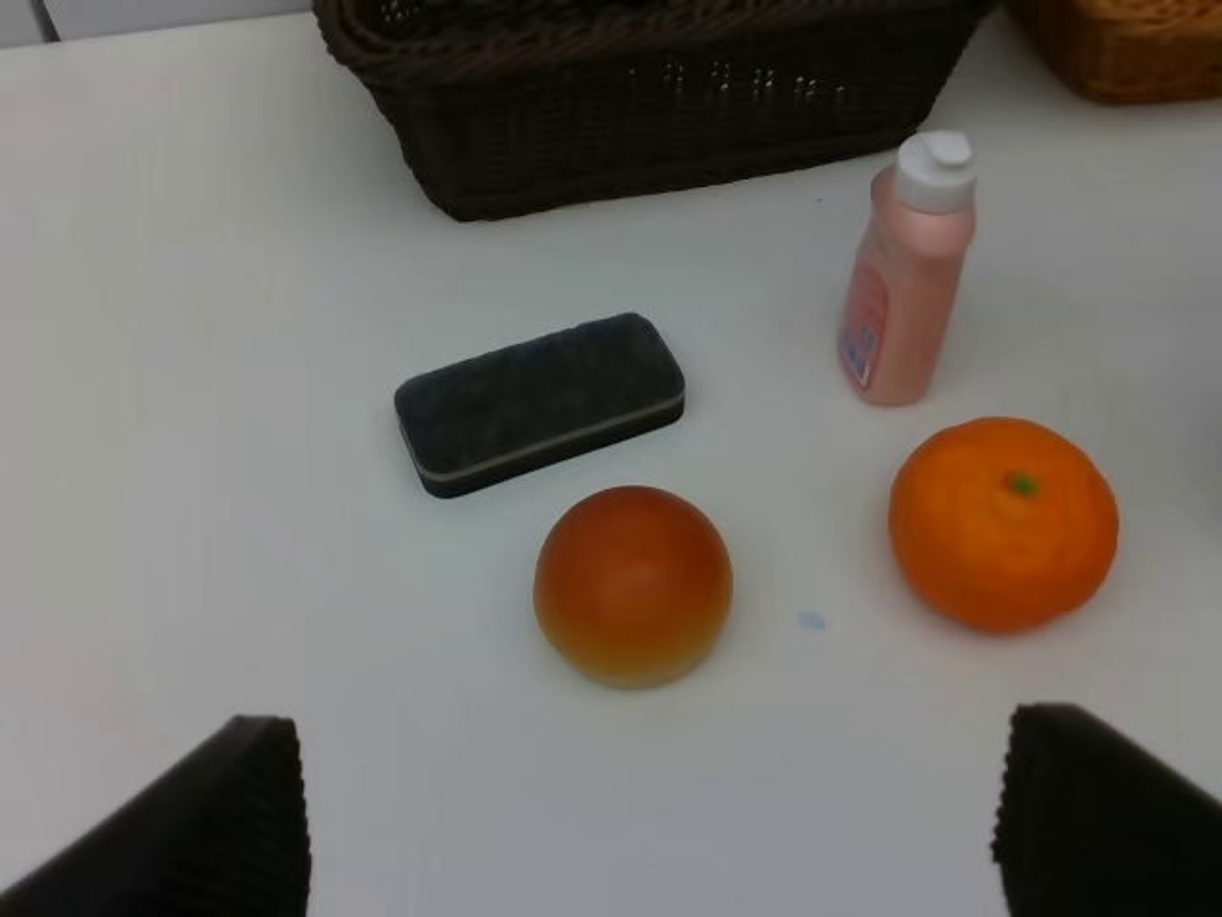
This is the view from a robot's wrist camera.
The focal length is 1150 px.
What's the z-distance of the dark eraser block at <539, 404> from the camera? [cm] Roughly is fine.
about 42 cm
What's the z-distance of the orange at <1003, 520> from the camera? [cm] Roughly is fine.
about 35 cm
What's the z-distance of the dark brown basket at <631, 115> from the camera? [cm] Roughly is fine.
about 47 cm
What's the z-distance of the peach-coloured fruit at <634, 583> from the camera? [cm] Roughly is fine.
about 34 cm
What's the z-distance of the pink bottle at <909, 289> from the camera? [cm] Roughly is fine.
about 39 cm
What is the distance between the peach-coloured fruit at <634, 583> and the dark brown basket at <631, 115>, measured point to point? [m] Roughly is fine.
about 0.22 m
